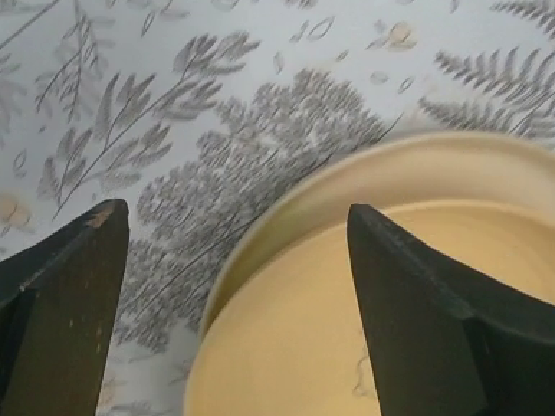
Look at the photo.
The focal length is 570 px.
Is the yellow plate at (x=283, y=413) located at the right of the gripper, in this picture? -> Yes.
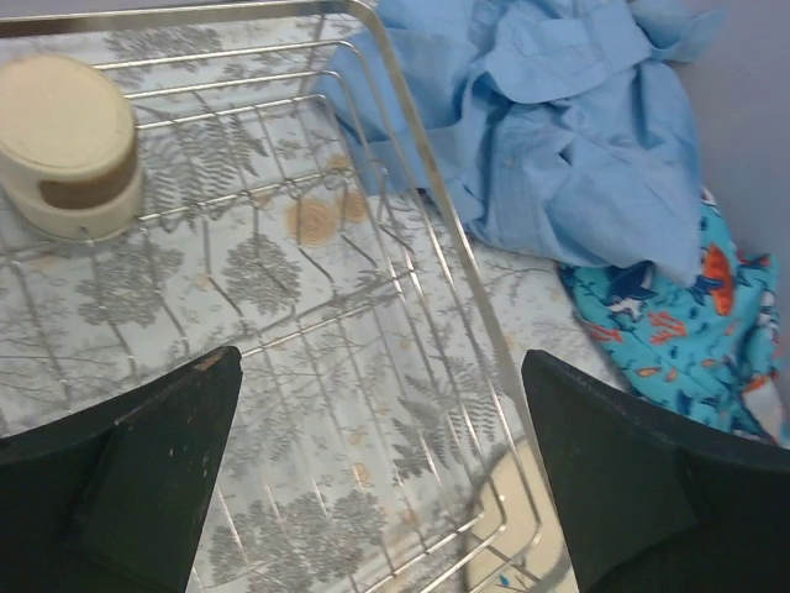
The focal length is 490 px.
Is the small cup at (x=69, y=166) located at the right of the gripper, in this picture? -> No.
